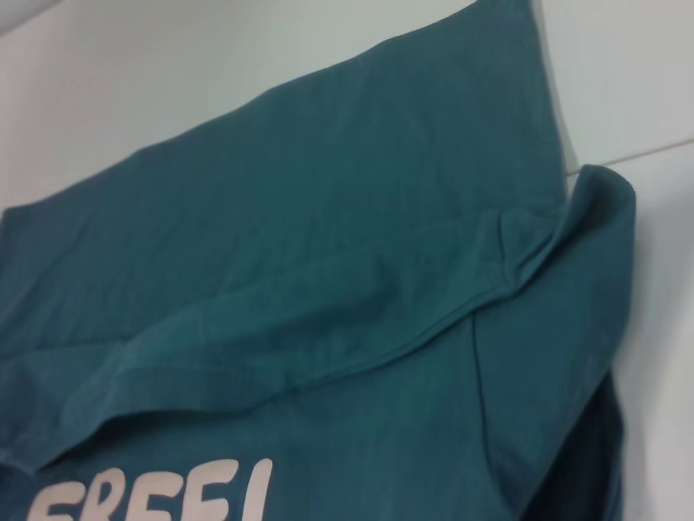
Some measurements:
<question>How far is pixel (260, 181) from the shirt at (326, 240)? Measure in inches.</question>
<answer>3.9</answer>
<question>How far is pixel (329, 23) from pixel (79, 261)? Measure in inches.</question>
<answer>11.6</answer>
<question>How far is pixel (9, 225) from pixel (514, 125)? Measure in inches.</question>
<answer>20.2</answer>
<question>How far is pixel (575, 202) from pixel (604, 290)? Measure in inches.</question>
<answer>1.7</answer>
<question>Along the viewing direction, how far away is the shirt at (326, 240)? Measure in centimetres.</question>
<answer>42.2</answer>
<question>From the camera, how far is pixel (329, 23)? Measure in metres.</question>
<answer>0.574</answer>
